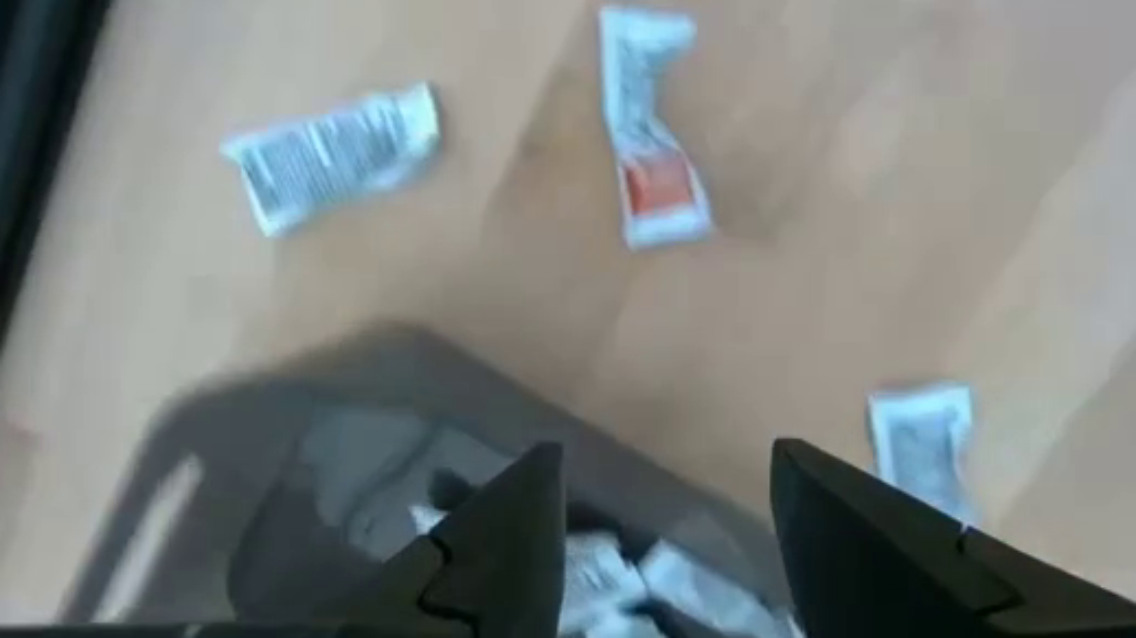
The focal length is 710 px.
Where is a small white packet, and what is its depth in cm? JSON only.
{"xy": [316, 161], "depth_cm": 19.3}
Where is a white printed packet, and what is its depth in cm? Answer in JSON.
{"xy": [922, 419], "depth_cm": 21.3}
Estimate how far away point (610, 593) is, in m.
0.213
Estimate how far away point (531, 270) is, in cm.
20.4
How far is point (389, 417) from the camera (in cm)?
21.6
